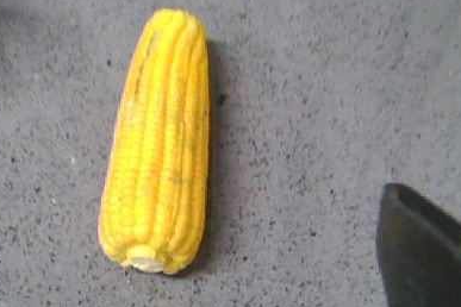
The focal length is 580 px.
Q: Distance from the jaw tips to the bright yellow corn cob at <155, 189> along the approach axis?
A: 13.0 cm
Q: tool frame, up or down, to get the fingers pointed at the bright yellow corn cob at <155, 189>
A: down
